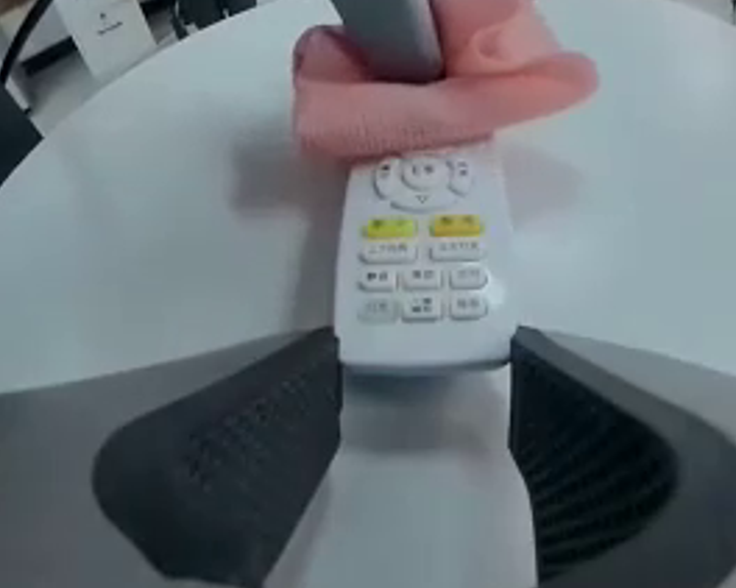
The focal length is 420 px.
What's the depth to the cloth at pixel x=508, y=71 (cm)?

12.3 cm

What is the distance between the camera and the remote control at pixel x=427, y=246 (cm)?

12.5 cm

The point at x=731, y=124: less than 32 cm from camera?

yep

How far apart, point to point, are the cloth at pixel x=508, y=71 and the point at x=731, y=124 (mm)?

129 mm

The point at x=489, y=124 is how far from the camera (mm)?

130 mm

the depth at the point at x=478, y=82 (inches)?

5.0 in

